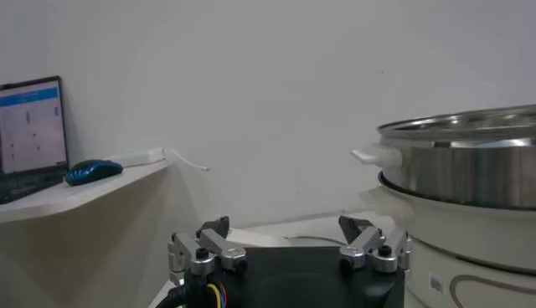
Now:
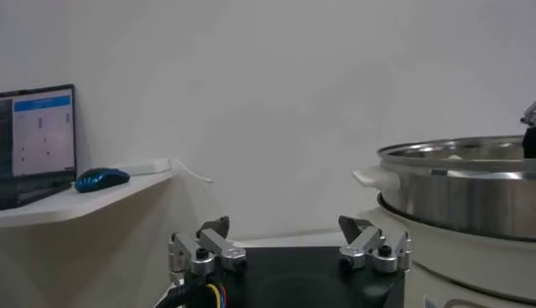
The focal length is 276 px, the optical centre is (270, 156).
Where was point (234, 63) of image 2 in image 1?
[224, 45]
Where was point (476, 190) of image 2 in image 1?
[482, 160]
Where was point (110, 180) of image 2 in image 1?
[102, 171]
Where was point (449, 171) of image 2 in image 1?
[452, 143]
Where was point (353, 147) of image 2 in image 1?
[350, 128]
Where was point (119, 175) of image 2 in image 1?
[111, 166]
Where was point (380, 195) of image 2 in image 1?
[381, 173]
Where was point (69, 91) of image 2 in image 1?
[56, 83]
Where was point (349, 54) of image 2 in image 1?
[344, 31]
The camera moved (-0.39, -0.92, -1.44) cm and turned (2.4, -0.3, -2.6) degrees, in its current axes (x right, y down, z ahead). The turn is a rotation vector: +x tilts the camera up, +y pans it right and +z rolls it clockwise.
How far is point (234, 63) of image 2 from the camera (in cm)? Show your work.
Match in image 1: (224, 45)
Lens distortion: small
Corrected for the turn = (224, 45) rotated by (-2.4, 0.3, 2.6) degrees = (231, 56)
Shift in y = 56 − 63 = -7 px, too small to triangulate
Depth by eye ≈ 66.2 cm
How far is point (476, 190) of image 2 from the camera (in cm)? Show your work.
Match in image 1: (482, 160)
Lens distortion: small
Corrected for the turn = (482, 160) rotated by (-2.4, 0.3, 2.6) degrees = (484, 181)
Shift in y = 181 − 190 = -9 px, too small to triangulate
Depth by eye ≈ 25.3 cm
